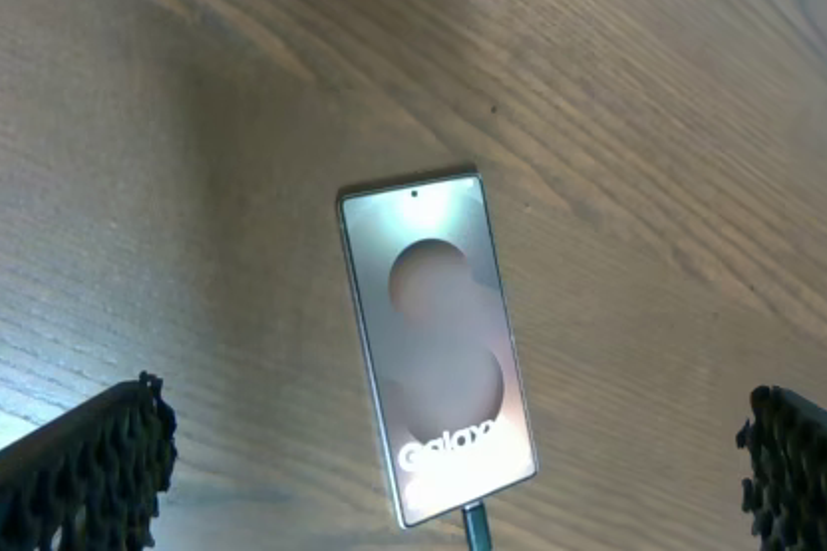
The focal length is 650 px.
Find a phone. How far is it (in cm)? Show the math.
Location: (458, 408)
Endpoints: (365, 361), (512, 335)
Size in pixels = √((512 − 365)² + (361 − 335)²) = 149 px
Actual size ≈ 7.8 cm
Distance from the camera = focal length × actual size ÷ size in pixels = 650 × 7.8 ÷ 149 = 34.0 cm
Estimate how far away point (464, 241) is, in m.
0.333
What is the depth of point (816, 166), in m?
0.482
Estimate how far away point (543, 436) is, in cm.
35.6
